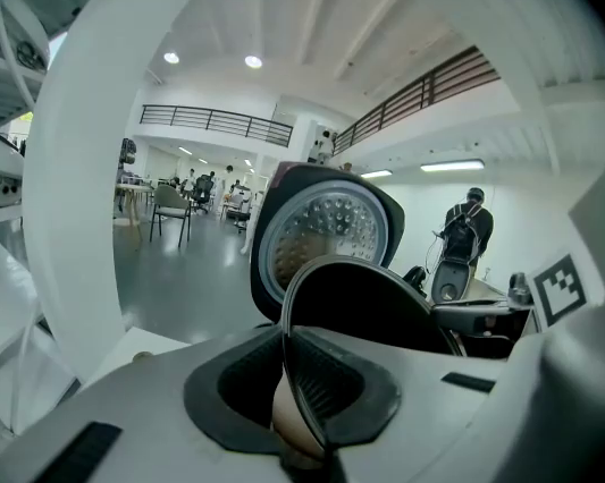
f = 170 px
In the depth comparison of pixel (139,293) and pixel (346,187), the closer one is pixel (346,187).
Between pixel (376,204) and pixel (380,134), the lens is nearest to pixel (376,204).
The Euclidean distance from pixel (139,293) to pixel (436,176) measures 183 inches.
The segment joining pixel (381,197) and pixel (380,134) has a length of 141 inches.
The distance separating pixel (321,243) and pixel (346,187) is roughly 4 inches.
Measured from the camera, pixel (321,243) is 10 inches away.
